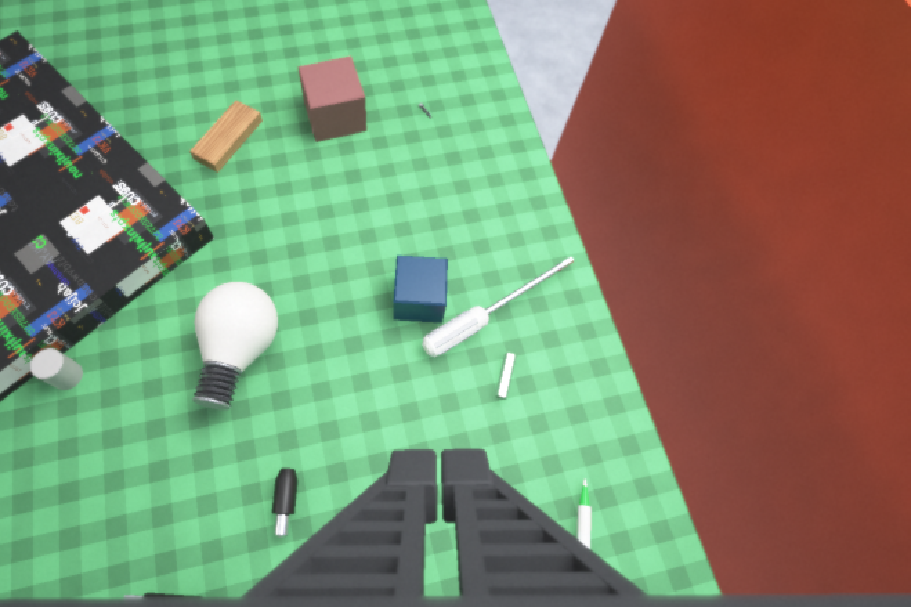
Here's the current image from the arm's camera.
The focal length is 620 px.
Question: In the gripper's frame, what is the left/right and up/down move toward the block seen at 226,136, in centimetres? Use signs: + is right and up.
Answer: (-17.2, 12.6)

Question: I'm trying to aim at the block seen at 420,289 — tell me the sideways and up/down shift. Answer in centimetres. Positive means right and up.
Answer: (-1.0, 0.8)

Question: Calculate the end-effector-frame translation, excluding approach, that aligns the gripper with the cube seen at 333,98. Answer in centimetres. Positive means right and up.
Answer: (-8.0, 15.3)

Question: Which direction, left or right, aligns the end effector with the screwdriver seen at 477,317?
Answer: right

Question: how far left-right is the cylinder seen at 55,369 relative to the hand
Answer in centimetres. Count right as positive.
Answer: -24.8

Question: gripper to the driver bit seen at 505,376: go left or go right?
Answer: right

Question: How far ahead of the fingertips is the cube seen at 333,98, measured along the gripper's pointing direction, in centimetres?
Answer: 36.6

